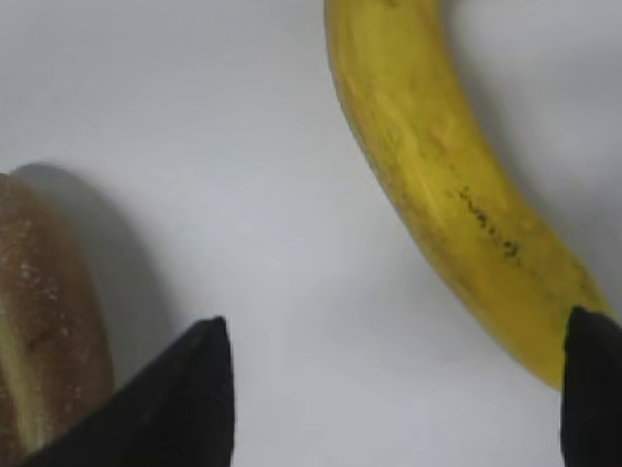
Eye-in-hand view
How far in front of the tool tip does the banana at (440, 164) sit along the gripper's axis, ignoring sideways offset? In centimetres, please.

10 cm

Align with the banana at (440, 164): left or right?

right

